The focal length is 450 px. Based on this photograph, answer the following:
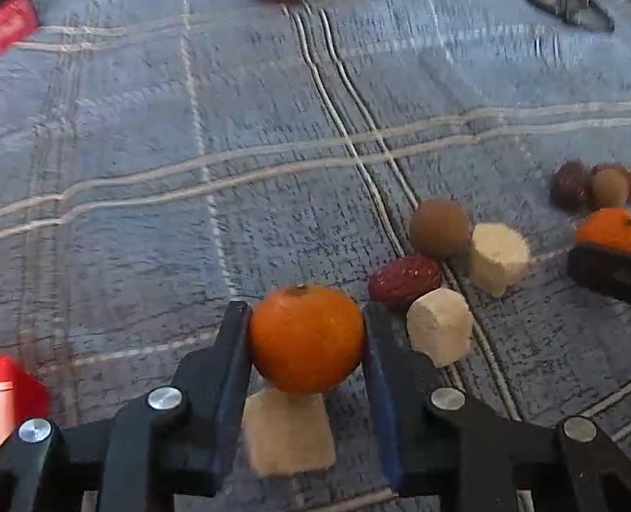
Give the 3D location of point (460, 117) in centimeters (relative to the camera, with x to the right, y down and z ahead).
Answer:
(7.5, -7.0, 21.3)

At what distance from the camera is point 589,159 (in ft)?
0.67

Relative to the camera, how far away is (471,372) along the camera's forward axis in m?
0.15

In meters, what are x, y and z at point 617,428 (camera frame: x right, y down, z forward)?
(0.114, 0.070, 0.132)

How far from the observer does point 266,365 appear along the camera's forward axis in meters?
0.11

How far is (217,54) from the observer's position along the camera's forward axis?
23.5 centimetres

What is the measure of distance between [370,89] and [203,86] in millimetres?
90

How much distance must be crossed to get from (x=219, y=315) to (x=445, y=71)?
0.607 feet

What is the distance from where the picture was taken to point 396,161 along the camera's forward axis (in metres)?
0.20

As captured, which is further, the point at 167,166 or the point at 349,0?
the point at 349,0

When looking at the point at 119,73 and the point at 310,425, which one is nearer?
the point at 310,425

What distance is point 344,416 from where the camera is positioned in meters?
0.14

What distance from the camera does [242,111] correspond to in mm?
211

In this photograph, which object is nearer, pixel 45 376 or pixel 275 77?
pixel 45 376

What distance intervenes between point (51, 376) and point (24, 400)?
0.02 metres

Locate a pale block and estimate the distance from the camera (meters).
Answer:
(288, 433), 0.117 meters

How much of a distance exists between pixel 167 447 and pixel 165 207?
12.7cm

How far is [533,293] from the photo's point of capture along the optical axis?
16.4 centimetres
